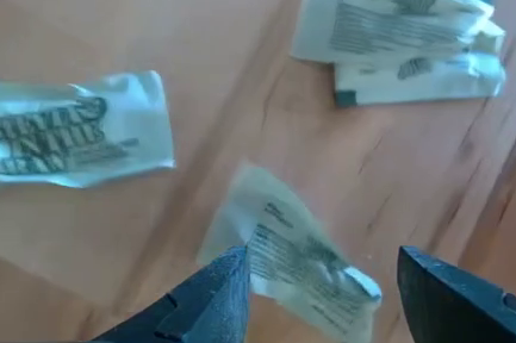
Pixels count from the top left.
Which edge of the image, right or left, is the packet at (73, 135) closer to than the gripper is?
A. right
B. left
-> B
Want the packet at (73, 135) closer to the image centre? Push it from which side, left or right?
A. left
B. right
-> A
